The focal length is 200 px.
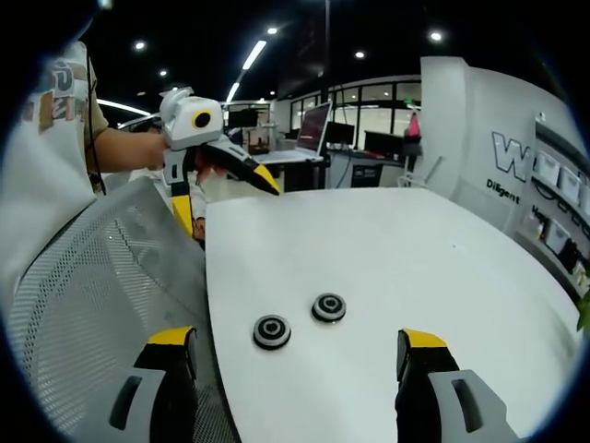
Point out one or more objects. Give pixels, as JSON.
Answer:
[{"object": "mesh chair", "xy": [112, 267]}]

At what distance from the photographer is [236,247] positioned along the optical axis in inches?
14.33

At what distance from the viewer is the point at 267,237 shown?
0.400 m

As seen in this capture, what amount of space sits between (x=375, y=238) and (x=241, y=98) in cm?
457.7

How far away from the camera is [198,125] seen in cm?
19.1

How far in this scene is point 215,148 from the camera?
22.8 centimetres

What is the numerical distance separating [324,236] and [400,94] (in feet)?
10.783

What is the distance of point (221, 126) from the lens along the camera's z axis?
0.217 m

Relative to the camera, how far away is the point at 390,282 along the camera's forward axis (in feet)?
0.983

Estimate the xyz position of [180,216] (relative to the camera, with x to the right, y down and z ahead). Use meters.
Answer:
(-0.147, -0.022, 0.214)

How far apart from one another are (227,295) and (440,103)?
2.557 m

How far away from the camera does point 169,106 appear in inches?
6.42

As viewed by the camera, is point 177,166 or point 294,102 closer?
point 177,166

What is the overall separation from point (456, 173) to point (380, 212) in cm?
166.1

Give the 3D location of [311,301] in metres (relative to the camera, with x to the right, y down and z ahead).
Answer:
(0.019, 0.094, 0.263)

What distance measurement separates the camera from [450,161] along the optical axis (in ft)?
4.745

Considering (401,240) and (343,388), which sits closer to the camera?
(343,388)

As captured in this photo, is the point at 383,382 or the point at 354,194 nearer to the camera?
the point at 383,382
